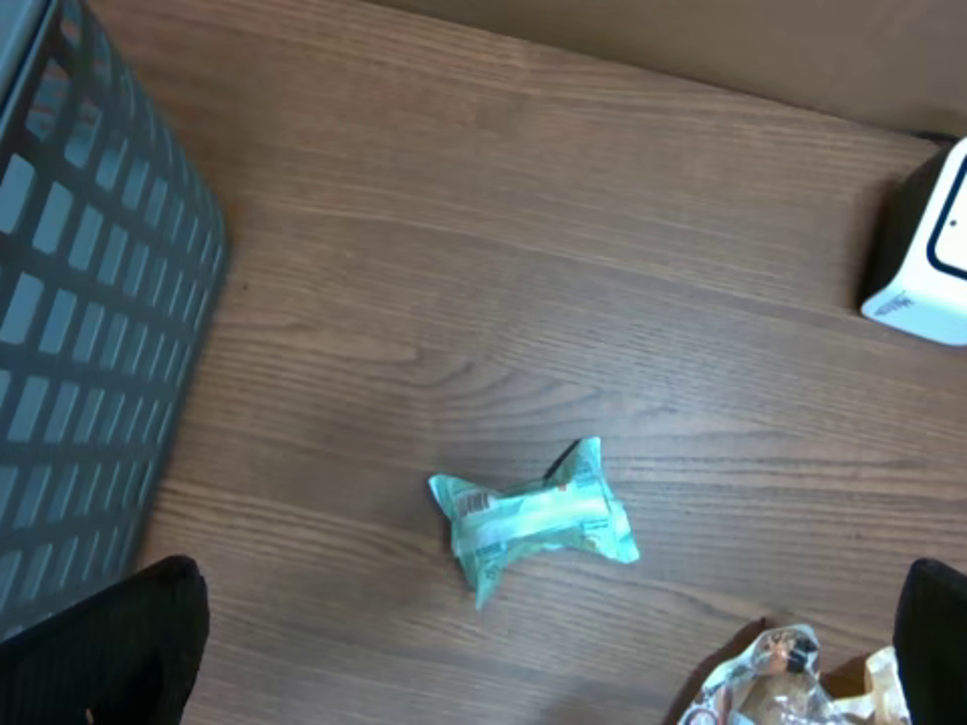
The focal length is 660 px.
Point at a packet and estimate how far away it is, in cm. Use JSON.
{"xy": [561, 512], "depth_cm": 40.7}
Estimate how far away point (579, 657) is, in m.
0.438
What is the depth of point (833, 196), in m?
0.502
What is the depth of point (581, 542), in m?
0.414
